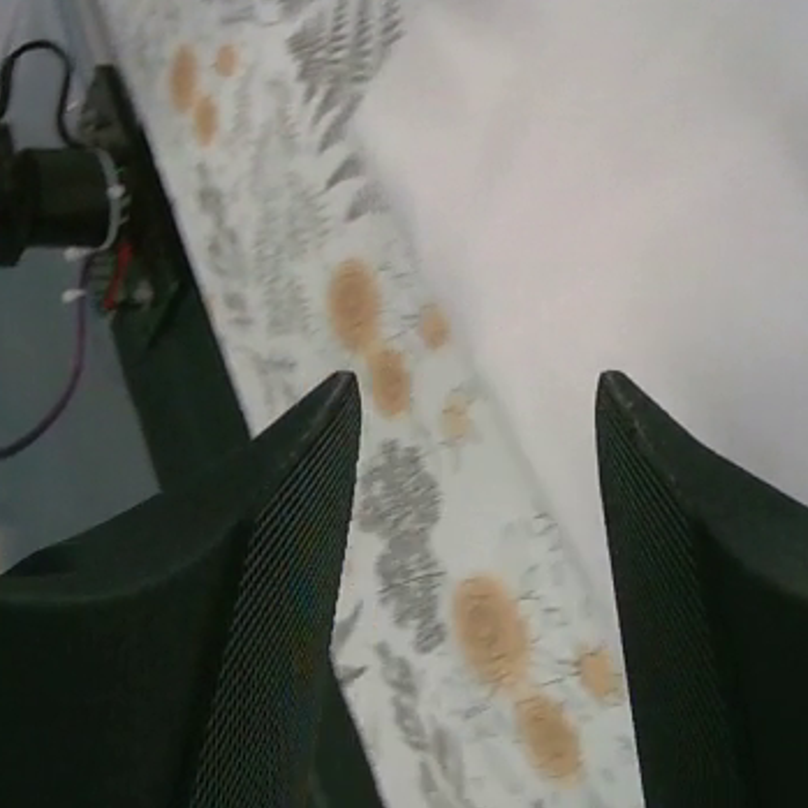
Along the tool's pointing axis, how far past the tip is the white fabric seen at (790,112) in centimetres? Digits only.
11.0
Estimate how far the white fabric sits to the left or right of the gripper tips. Give it in centimetres. Digits only. Count left as positive.
-8.3
